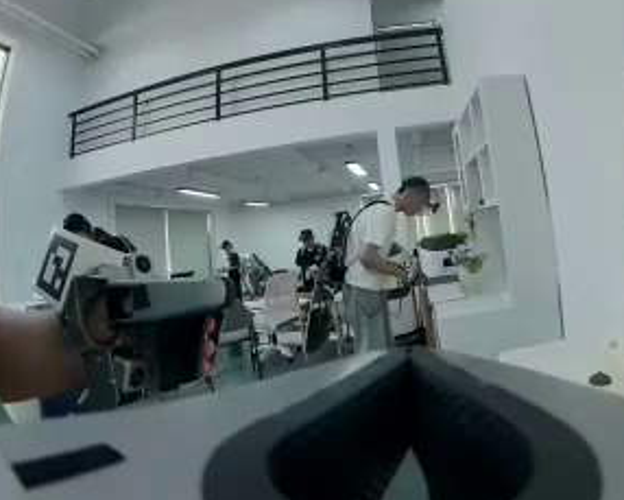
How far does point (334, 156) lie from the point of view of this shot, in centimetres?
It's 429.8 cm away.
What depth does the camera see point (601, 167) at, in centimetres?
I'd say 76.3 cm.
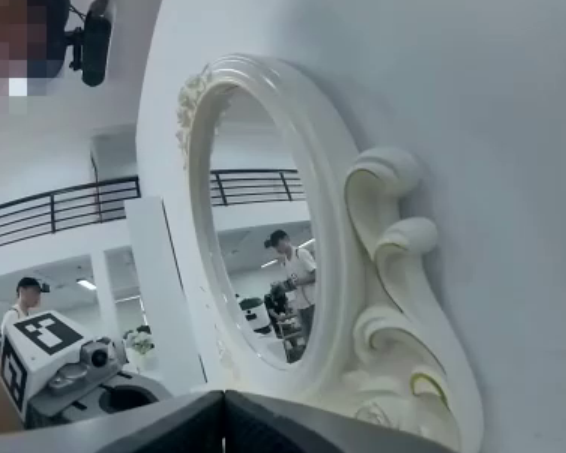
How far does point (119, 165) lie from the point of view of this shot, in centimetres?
It's 355.2 cm away.
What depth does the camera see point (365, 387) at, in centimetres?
I'd say 19.2 cm.
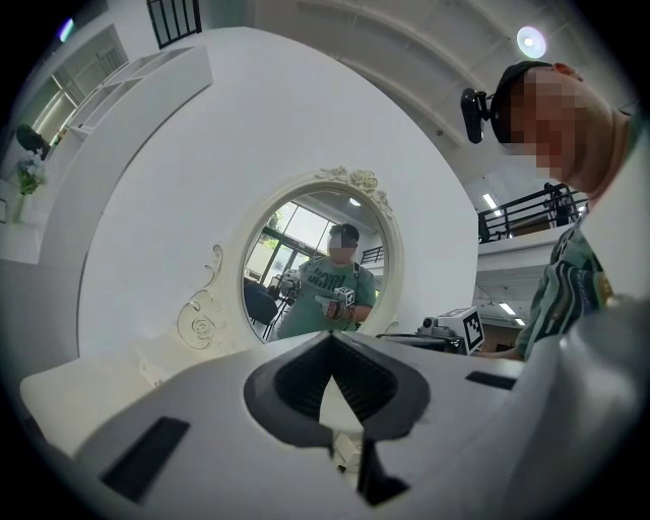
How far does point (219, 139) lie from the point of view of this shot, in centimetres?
It's 40.7 cm away.
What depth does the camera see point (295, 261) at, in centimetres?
I'd say 47.6 cm.
